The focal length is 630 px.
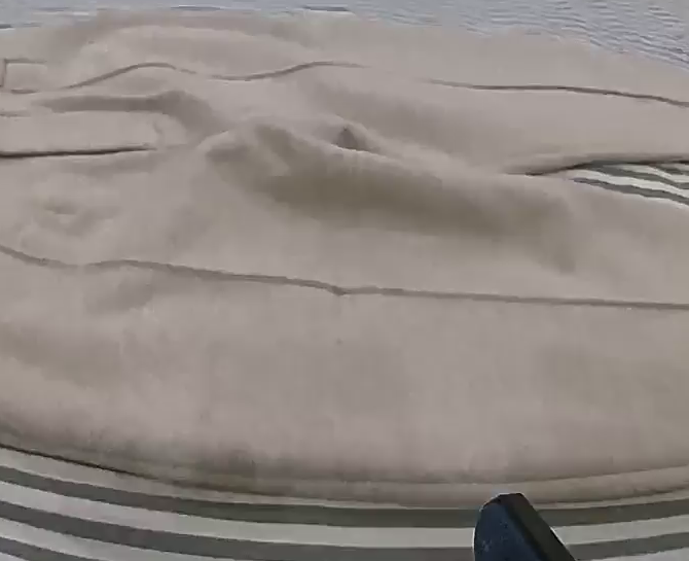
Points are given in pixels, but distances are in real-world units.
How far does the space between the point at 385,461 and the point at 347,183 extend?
16.4 centimetres

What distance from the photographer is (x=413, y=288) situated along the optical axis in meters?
0.337

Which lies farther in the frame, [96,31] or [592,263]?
[96,31]

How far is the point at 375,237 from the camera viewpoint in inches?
14.12

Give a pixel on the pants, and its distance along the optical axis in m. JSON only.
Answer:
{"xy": [315, 255], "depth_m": 0.342}

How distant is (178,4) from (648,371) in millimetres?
511

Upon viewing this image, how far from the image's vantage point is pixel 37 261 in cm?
30.9

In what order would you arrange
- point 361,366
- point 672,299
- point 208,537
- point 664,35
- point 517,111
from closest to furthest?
point 208,537
point 361,366
point 672,299
point 517,111
point 664,35

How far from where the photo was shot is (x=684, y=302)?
1.175ft

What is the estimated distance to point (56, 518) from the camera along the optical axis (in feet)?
0.759

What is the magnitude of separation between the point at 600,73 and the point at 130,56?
42.9 cm

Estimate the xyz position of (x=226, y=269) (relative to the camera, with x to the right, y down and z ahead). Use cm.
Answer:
(-6.1, -0.6, 32.7)

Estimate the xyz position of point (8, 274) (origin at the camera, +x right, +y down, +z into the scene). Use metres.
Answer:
(-0.176, -0.005, 0.299)

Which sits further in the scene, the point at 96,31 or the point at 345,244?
the point at 96,31

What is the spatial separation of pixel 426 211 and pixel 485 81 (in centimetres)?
19.9

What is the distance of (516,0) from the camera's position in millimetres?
671

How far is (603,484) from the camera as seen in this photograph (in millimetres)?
279

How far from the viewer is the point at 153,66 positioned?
17.14 inches
